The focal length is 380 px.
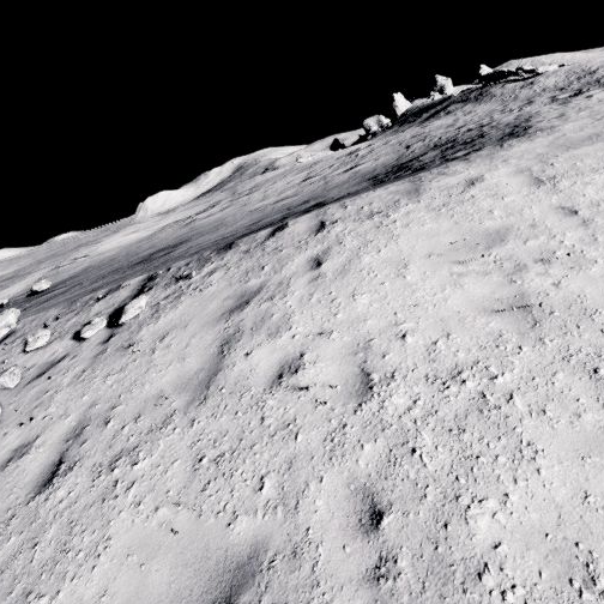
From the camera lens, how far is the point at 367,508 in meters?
3.17

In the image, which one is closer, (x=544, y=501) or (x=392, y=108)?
(x=544, y=501)

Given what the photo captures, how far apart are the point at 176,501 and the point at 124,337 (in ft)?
12.9

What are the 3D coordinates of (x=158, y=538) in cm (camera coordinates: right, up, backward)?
(-139, -229, -352)

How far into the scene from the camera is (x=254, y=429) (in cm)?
422

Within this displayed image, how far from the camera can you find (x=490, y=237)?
20.3ft

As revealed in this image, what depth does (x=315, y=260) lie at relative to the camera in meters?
6.77

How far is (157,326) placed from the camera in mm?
6774

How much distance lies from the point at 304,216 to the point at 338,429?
5535 mm

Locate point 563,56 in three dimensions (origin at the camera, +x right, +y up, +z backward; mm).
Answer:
(41516, 38649, -64928)

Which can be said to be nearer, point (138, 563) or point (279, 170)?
point (138, 563)

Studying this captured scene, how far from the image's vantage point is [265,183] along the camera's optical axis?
26.1 metres

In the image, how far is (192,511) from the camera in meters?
3.65

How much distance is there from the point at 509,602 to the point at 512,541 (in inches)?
15.8

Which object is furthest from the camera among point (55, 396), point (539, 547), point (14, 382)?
point (14, 382)

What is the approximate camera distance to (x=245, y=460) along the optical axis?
12.9 ft

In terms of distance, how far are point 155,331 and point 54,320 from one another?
11.8 feet

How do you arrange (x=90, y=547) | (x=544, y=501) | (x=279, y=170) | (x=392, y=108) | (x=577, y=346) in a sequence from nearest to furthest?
(x=544, y=501) < (x=90, y=547) < (x=577, y=346) < (x=279, y=170) < (x=392, y=108)

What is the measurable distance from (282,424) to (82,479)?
2578mm

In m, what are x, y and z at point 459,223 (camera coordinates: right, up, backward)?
(2.69, 1.32, -6.75)

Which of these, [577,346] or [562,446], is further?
[577,346]

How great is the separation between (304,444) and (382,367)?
125cm

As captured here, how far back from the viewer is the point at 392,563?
2795mm
